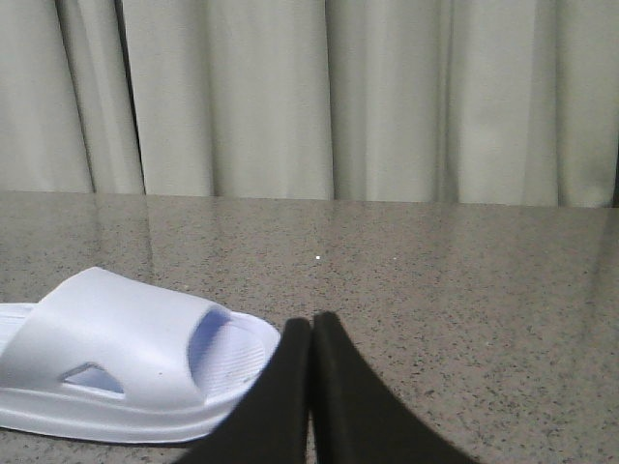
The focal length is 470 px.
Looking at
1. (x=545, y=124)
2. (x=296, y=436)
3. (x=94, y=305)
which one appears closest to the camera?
(x=296, y=436)

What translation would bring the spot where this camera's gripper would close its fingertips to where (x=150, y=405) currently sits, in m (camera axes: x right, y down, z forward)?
(-0.076, 0.053, 0.103)

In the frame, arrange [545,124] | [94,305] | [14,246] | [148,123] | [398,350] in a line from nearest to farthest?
[94,305], [398,350], [14,246], [545,124], [148,123]

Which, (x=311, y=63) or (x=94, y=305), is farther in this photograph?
(x=311, y=63)

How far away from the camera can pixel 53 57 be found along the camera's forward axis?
621 millimetres

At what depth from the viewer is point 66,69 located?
2.079 feet

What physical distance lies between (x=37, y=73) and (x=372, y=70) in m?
0.436

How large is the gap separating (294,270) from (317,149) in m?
0.248

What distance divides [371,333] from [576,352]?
129mm

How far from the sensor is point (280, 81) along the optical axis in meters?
0.607

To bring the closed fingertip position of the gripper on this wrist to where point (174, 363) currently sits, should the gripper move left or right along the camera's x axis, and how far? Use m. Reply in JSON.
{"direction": "left", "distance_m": 0.066}

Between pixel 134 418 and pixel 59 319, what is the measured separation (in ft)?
0.202

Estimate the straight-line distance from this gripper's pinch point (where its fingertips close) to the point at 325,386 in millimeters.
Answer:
34

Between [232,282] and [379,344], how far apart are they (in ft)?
0.475

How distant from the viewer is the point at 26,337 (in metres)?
0.228

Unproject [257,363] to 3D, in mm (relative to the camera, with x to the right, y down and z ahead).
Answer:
(-29, 76, 253)

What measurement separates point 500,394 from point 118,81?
1.895ft

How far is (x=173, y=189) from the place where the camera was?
65.9cm

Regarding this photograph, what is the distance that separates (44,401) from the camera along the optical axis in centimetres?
23.3

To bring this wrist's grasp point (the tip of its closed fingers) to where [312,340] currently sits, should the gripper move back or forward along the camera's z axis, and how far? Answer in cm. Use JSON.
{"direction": "back", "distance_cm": 1.9}

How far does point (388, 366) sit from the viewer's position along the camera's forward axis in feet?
0.942

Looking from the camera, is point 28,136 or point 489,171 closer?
point 489,171

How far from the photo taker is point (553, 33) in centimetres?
56.2

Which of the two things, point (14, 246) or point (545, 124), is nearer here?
point (14, 246)

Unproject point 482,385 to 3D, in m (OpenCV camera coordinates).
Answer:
(0.096, 0.093, 0.272)

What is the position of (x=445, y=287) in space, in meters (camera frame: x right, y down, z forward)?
(0.109, 0.054, 0.391)

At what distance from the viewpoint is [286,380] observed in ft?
0.274
